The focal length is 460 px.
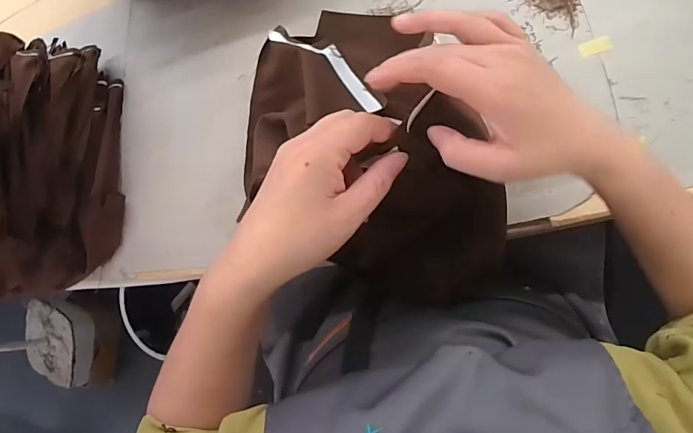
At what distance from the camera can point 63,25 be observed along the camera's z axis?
0.527 meters

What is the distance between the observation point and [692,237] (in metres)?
0.255

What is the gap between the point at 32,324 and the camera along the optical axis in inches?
44.50

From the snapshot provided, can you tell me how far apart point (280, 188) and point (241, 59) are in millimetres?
251

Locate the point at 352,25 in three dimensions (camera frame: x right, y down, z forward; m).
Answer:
(0.006, -0.191, 0.431)

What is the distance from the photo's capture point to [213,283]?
0.936 feet

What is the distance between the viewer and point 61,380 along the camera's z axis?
43.87 inches

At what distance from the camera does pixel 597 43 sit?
37.8 centimetres

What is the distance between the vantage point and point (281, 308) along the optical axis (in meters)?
0.557

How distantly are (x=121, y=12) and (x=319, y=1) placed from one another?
0.280 metres

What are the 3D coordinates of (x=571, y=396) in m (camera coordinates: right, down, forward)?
(0.132, 0.111, 0.235)

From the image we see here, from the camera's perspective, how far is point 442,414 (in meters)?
0.250

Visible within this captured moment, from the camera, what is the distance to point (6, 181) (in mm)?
312

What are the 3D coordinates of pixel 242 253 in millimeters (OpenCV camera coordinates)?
(-64, 23, 277)

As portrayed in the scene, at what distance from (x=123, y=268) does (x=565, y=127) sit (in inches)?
17.75
